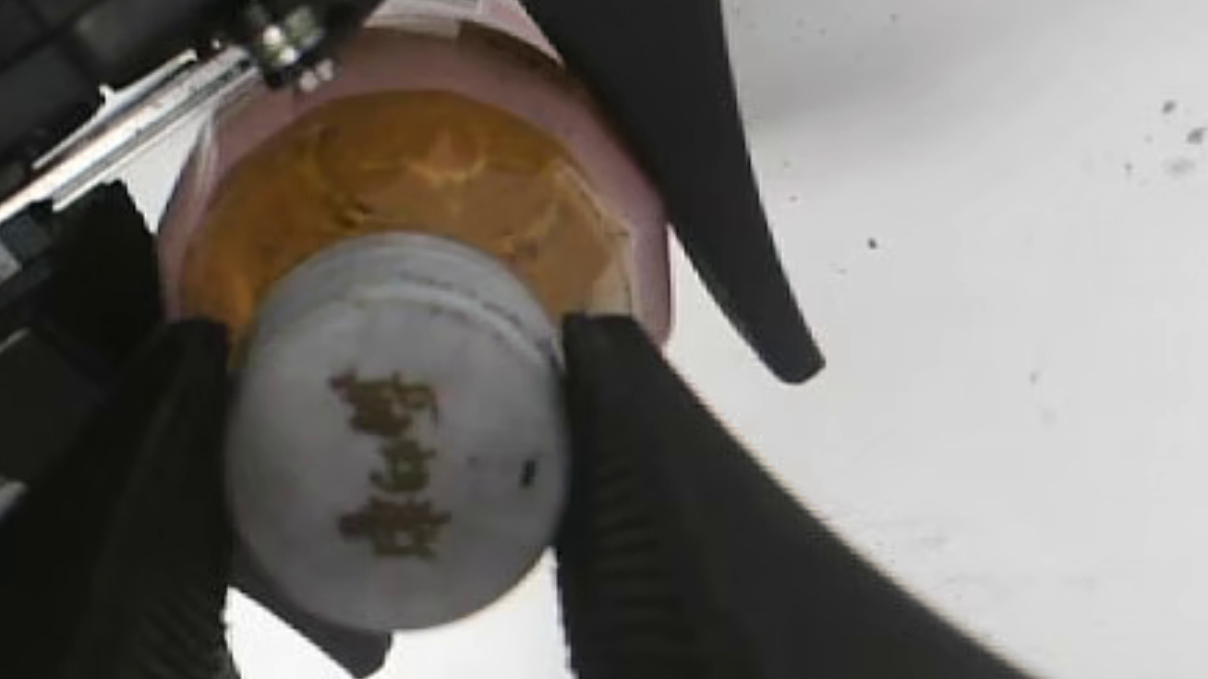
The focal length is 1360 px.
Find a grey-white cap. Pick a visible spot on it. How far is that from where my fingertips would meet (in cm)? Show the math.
Where the fingertips would meet: pixel (402, 426), depth ≈ 12.1 cm
Grey-white cap: pixel (397, 428), depth ≈ 10.7 cm
Forward = object depth − fingertip depth = 10.7 − 12.1 = -1.4 cm
Right of the fingertips ≈ 0.0 cm
Down from the fingertips ≈ -0.3 cm
Total distance = √(forward² + right² + down²) = √((-1.4)² + 0.0² + (-0.3)²) = 1.4 cm
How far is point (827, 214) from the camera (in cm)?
32.2
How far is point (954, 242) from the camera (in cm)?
32.2
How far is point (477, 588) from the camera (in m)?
0.110
